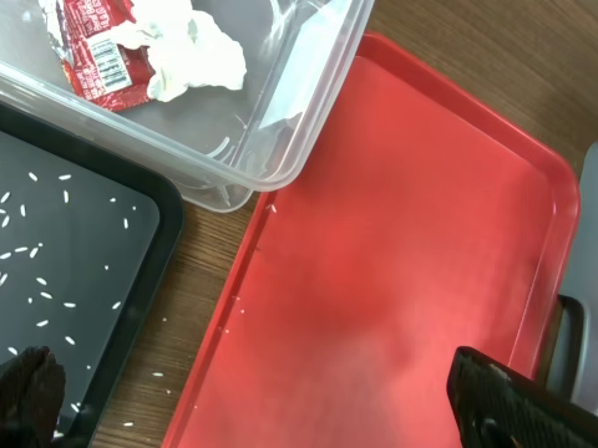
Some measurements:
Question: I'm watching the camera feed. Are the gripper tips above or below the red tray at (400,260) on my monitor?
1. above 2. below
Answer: 2

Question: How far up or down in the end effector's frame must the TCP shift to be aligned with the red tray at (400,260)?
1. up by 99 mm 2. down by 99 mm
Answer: 2

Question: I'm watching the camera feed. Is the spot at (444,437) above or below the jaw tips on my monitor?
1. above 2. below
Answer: 2

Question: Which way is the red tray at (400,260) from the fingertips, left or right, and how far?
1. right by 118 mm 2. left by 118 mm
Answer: 1

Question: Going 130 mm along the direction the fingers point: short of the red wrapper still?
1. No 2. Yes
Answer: 2

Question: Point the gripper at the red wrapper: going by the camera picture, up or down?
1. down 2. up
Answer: 2

